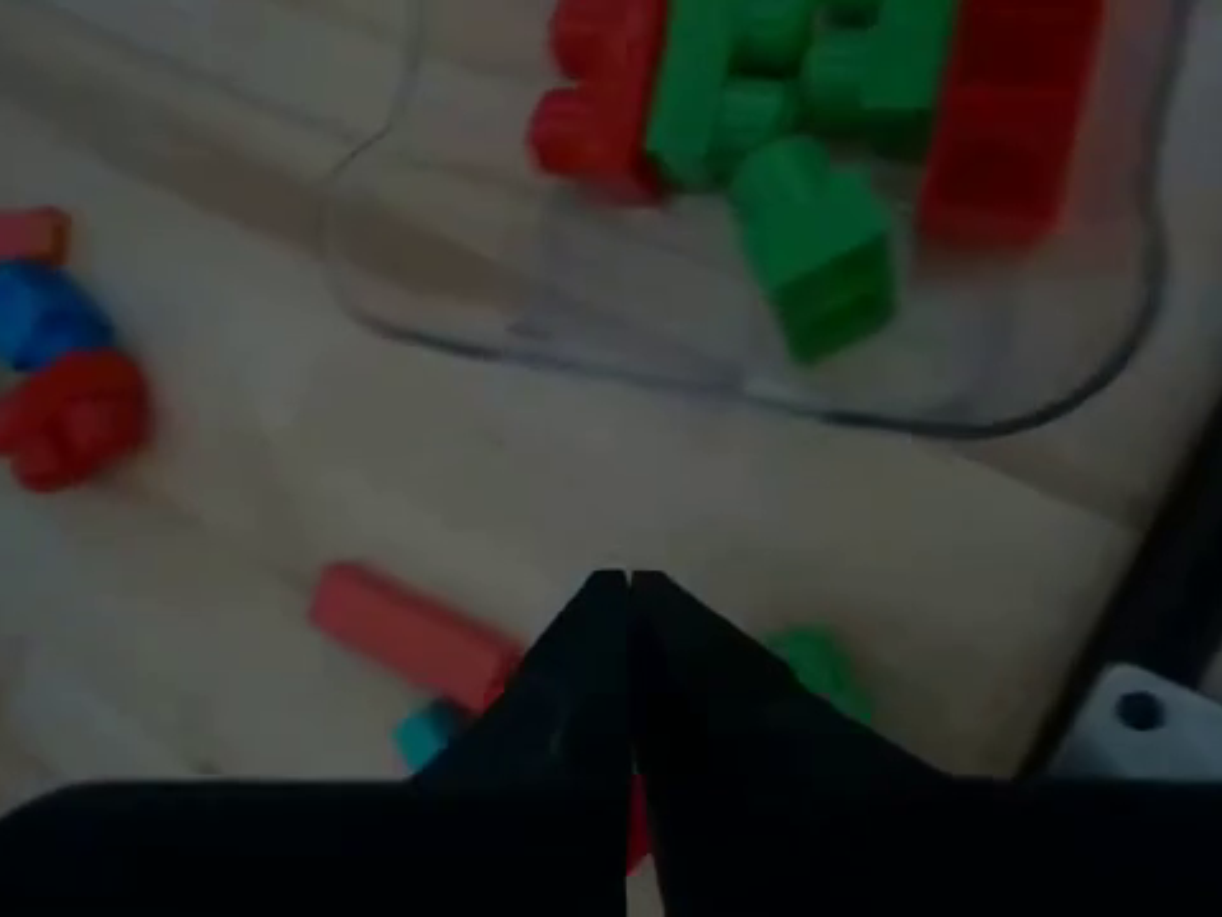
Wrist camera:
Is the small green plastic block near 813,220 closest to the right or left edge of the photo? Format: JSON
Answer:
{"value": "right"}
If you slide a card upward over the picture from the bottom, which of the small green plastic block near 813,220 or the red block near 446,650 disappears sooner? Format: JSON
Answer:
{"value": "the red block"}
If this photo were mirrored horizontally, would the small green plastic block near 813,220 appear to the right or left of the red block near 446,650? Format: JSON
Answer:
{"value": "left"}
